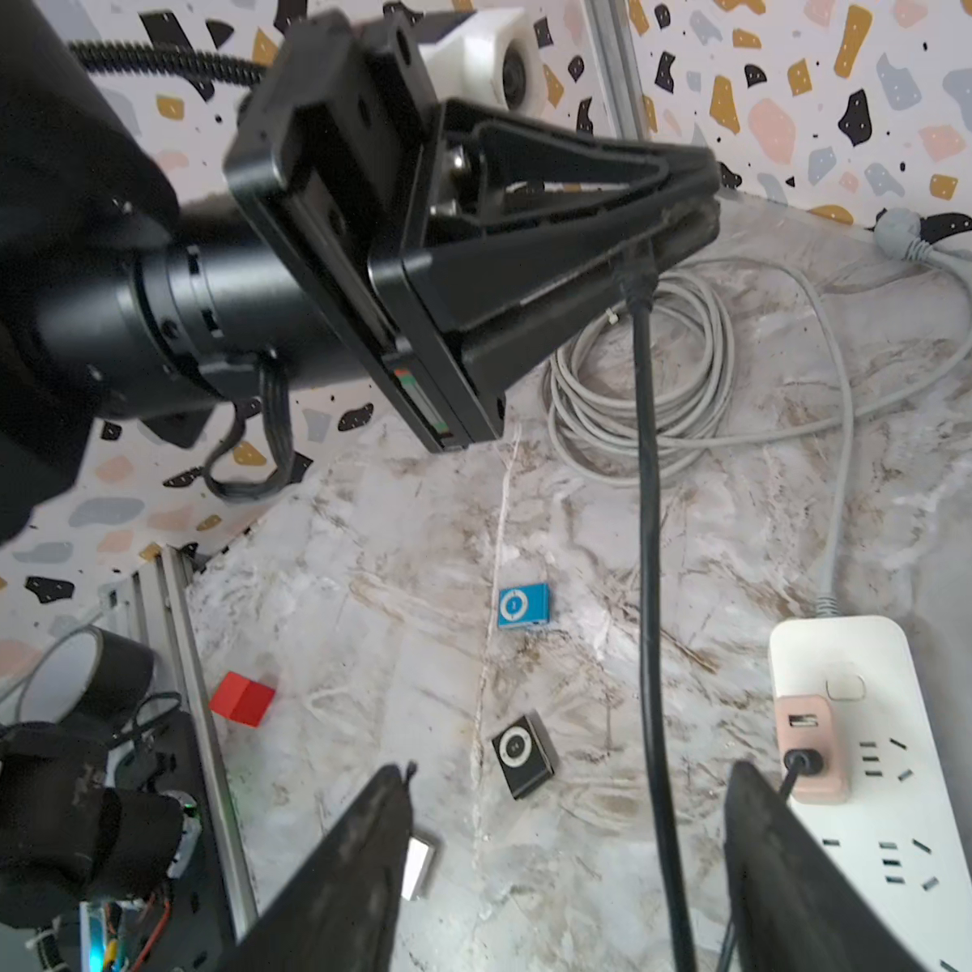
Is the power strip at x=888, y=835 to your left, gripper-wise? No.
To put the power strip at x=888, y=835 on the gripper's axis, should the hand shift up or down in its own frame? Down.
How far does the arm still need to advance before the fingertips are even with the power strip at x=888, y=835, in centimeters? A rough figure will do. 10 cm.
